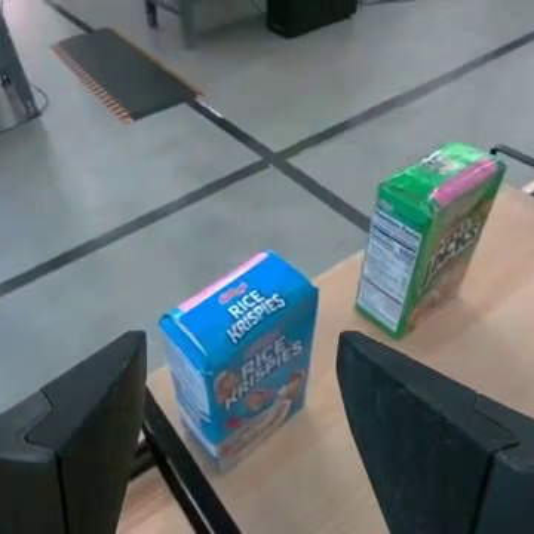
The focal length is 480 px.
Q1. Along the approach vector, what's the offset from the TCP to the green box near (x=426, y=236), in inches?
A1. About 6.8in

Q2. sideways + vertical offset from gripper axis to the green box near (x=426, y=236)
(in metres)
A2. 0.118m to the right, then 0.021m down

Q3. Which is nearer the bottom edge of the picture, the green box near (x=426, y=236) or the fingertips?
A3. The fingertips

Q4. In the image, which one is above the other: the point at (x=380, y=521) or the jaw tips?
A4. The jaw tips

